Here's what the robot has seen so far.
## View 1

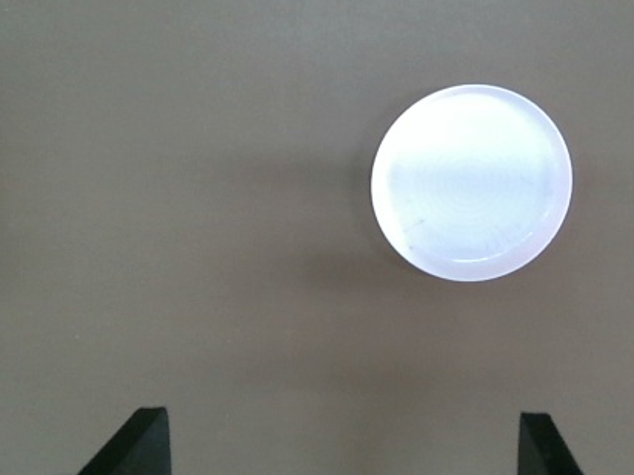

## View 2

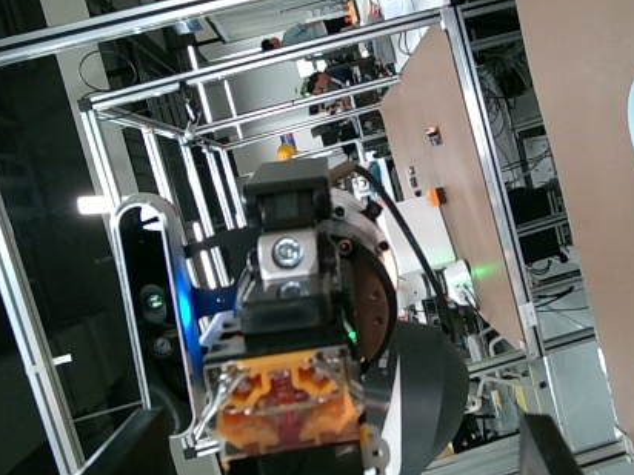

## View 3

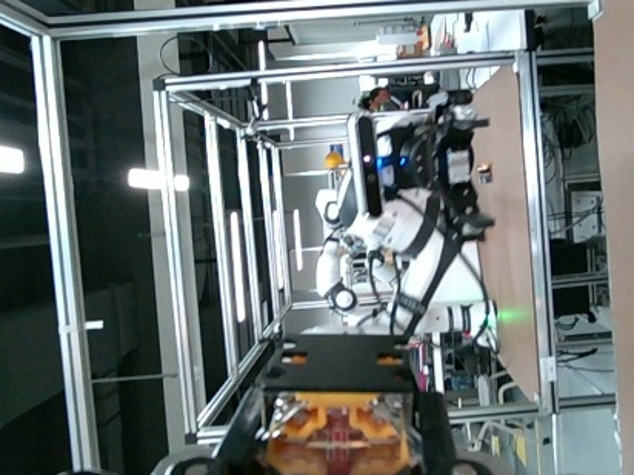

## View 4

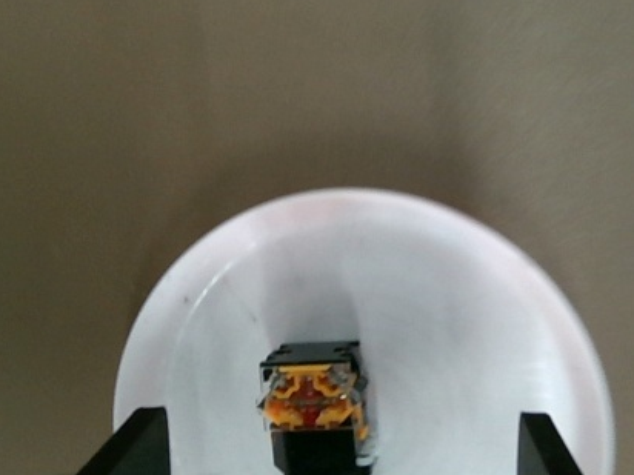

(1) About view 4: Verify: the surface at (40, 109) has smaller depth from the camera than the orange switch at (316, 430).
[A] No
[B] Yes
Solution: A
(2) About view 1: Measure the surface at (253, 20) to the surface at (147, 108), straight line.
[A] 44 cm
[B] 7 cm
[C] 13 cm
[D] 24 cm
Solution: C
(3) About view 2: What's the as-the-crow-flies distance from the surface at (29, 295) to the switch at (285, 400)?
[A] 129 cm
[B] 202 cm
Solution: A
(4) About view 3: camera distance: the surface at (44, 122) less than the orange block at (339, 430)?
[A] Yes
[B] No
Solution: B
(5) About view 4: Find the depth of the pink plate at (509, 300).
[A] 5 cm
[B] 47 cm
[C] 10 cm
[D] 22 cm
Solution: D
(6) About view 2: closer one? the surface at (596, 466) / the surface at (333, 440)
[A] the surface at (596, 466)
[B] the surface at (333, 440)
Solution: B
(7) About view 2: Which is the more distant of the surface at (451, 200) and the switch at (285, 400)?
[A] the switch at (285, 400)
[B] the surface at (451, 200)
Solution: B
